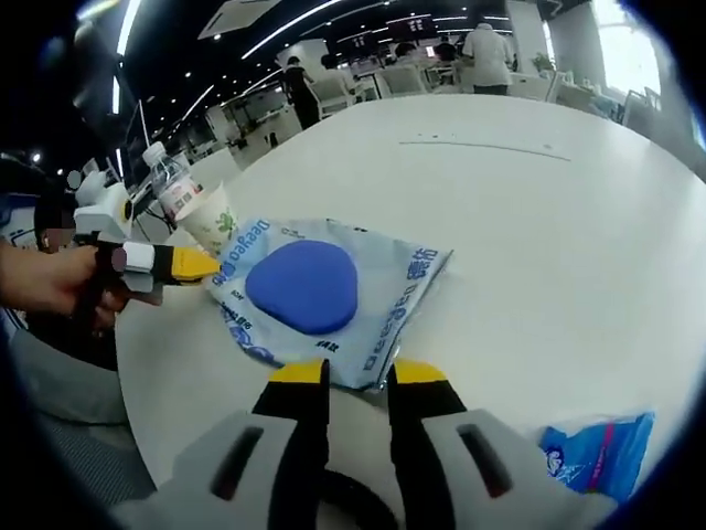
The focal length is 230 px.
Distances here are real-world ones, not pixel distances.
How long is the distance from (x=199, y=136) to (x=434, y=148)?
18.325 feet

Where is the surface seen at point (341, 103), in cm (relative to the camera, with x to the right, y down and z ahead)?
(-19.1, -191.5, 237.3)

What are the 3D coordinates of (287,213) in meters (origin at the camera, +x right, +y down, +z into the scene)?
(-0.092, -0.061, 0.293)

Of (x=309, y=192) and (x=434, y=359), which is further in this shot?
(x=309, y=192)

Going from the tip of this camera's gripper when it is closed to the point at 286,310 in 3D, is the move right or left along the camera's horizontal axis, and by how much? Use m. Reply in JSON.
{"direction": "left", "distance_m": 0.063}

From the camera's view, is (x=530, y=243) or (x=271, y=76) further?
(x=271, y=76)

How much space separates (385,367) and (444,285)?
2.97 inches

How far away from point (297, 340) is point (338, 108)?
9.866 ft

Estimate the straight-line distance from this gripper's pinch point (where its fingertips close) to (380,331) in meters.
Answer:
0.015

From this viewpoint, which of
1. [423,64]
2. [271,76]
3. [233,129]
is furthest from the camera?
[233,129]

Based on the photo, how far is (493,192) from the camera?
205 mm

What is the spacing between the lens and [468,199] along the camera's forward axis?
0.684 feet

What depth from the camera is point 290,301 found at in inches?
6.51

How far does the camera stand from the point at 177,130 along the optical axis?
3.280 metres

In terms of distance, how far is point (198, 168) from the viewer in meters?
1.549

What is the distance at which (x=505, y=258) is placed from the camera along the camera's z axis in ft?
0.491

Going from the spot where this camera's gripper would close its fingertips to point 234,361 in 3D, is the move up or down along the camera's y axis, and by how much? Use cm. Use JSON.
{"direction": "down", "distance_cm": 2.5}

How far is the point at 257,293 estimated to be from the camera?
0.183 metres

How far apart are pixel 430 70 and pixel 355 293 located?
2.709m

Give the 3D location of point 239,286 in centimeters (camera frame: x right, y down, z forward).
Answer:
(-11.1, 2.5, 20.1)

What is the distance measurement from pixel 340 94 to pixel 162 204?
9.253 ft

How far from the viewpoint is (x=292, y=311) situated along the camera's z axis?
0.159m

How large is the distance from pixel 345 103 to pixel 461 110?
2.471 metres

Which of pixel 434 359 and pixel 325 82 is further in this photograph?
pixel 325 82

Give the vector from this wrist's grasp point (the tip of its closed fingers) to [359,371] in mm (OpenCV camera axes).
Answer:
(-10, 5, -11)

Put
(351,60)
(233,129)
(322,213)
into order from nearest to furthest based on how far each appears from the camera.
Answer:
(322,213) → (351,60) → (233,129)

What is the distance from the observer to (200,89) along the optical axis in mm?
3217
